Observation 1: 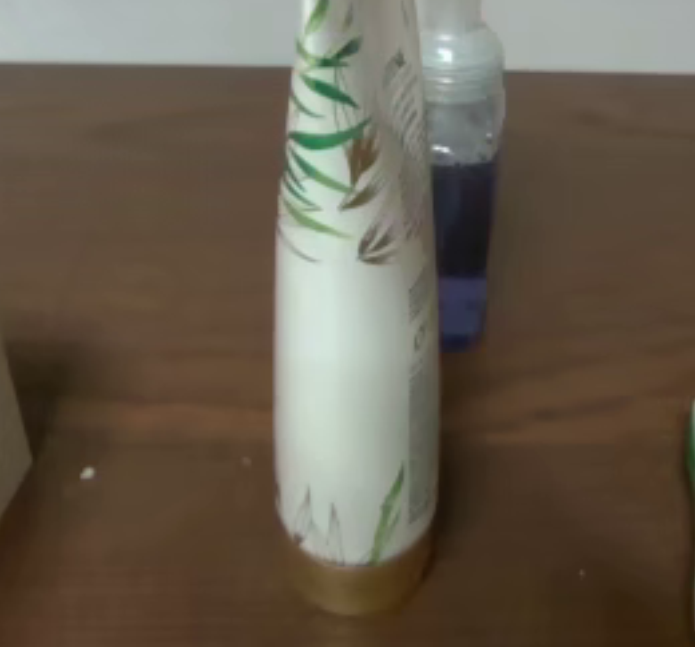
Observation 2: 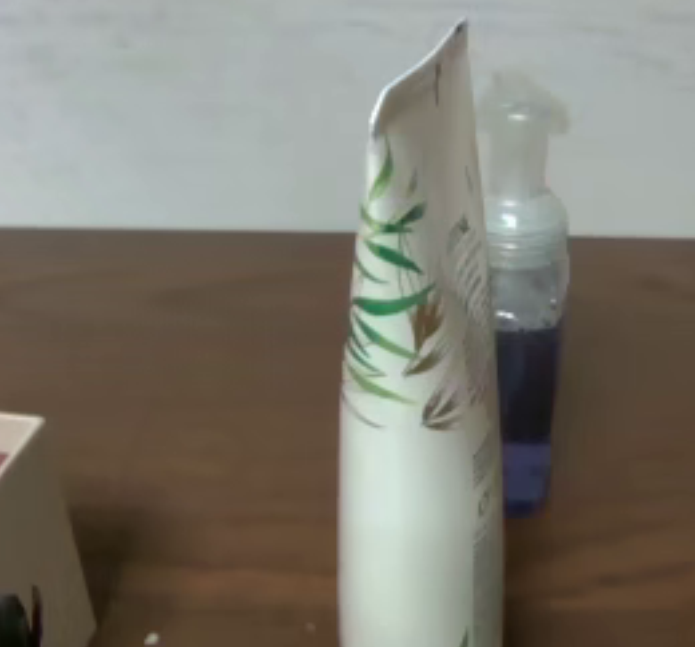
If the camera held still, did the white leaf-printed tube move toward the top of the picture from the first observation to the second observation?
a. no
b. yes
a.
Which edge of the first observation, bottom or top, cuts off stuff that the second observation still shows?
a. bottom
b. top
b.
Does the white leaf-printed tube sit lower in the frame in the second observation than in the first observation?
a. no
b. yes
b.
